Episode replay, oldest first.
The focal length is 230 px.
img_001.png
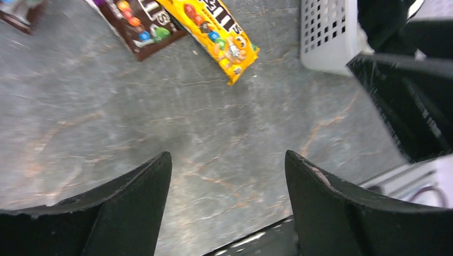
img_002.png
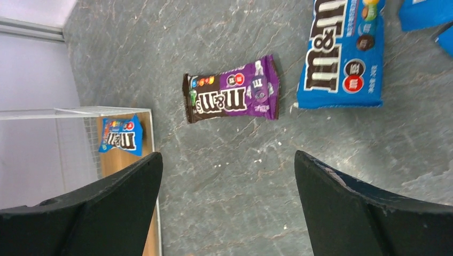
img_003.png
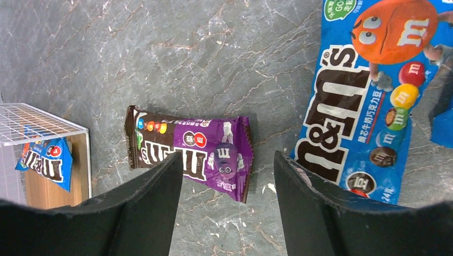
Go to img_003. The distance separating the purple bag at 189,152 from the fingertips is 3.8 cm.
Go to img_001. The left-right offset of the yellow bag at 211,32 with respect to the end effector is 1.6 cm left.
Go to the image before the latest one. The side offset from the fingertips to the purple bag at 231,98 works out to 0.3 cm right.
